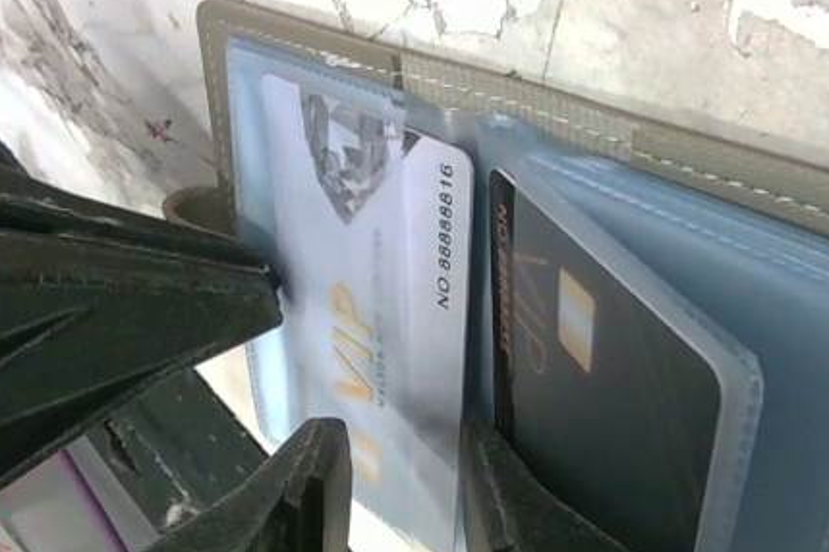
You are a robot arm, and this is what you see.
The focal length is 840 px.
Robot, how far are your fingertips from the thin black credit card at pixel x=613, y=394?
5.0 centimetres
